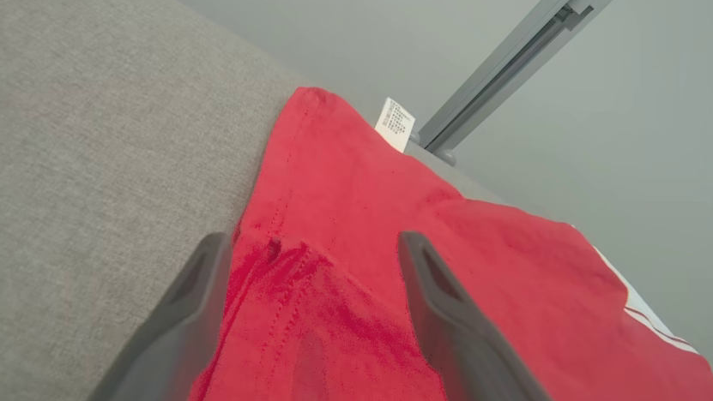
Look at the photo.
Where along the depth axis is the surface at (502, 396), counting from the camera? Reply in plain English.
Close to 6.6 centimetres.
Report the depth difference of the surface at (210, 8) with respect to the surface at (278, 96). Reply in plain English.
Looks like 29.2 centimetres.
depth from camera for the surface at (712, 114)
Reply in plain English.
63.7 centimetres, roughly.
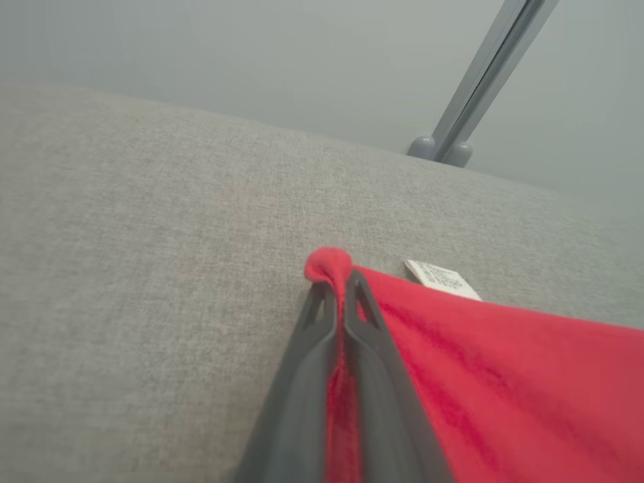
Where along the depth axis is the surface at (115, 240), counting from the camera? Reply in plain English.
Close to 11.8 centimetres.
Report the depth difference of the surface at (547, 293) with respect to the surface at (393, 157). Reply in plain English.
Looks like -6.8 centimetres.
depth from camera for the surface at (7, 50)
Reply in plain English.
40.8 centimetres, roughly.
